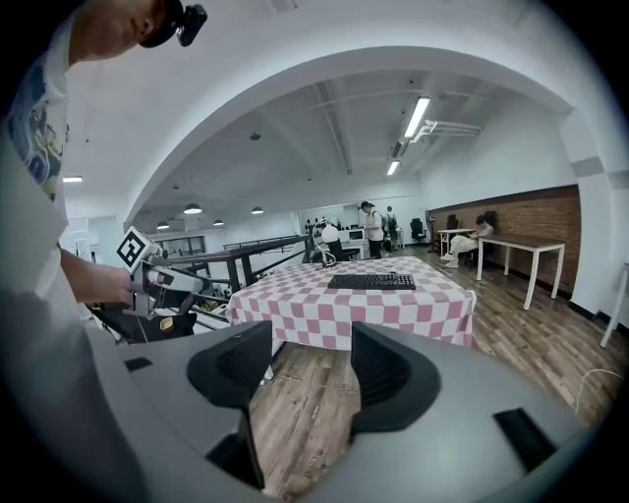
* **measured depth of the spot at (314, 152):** 13.2 feet.
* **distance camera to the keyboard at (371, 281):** 2.4 feet.
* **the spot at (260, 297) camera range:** 2.5 feet.
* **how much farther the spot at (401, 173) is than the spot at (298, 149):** 5.8 feet.
